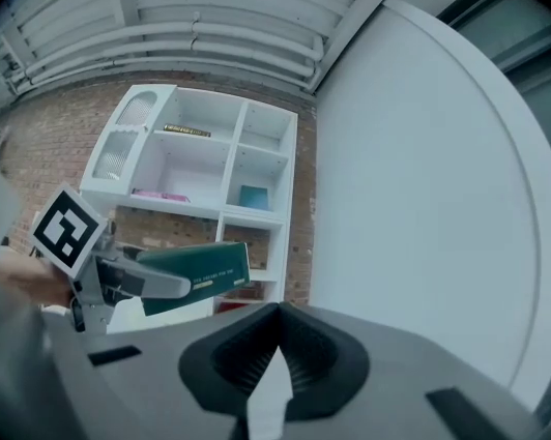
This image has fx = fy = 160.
Checking: how far is the pack at column 197, row 270 from my camera right now, in inches?
=> 7.1
Depth check: is the spot at pixel column 359, row 303 in front of the spot at pixel column 160, row 247 from the camera's point of view? Write 1 for yes and 0 for no.
=> 1
Compared with the spot at pixel column 220, row 176, is the spot at pixel column 235, row 213 farther from the camera? Write 1 for yes and 0 for no.
=> 0
The spot at pixel column 270, row 275 and the spot at pixel column 241, row 230: how much farther off is the second one, in inches?
=> 9.3
